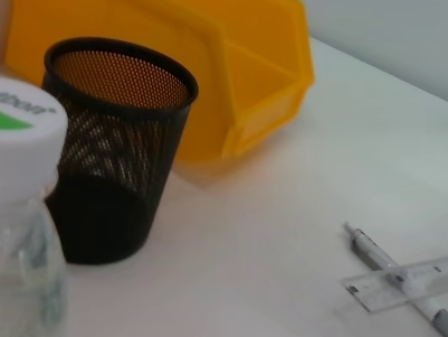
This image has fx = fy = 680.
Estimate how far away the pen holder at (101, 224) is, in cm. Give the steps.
Real size ~ 12.5 cm
Edges: (120, 41), (120, 259)
Size in pixels = 259 - 41 = 218 px
Distance from the camera = focal length * real size / size in pixels = 680 * 12.5 / 218 = 39.0 cm
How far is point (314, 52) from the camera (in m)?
0.846
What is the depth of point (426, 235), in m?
0.539
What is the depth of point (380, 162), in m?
0.628
